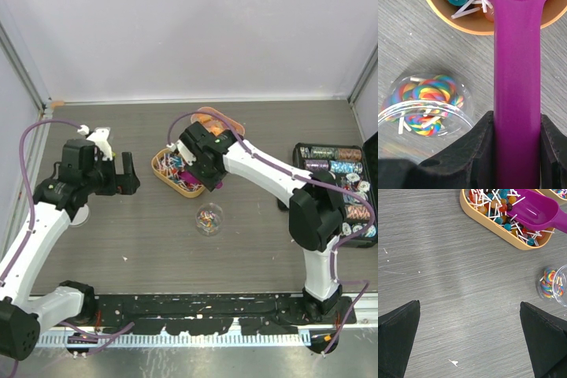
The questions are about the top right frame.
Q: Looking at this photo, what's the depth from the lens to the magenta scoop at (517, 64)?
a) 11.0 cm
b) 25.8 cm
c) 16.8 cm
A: a)
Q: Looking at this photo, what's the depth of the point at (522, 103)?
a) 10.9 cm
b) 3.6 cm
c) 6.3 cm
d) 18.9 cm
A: a)
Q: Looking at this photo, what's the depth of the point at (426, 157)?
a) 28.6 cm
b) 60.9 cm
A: a)
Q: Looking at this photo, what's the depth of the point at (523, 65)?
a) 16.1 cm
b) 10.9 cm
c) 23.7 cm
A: b)
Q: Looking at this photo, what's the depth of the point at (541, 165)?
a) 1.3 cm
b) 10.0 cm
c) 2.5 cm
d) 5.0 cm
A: b)
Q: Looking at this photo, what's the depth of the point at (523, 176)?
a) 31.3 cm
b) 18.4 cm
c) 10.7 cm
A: c)
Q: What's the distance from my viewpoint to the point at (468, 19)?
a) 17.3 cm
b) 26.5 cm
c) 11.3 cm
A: a)
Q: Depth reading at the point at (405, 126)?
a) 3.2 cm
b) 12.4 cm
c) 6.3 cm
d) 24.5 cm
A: d)
